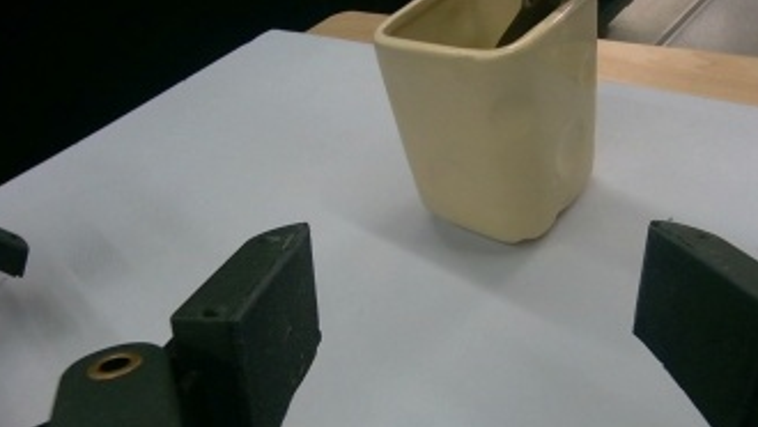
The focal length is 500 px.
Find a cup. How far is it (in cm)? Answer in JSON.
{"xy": [492, 102], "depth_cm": 20.4}
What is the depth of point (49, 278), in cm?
33.8
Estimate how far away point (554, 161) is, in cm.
23.8
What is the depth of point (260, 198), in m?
0.354
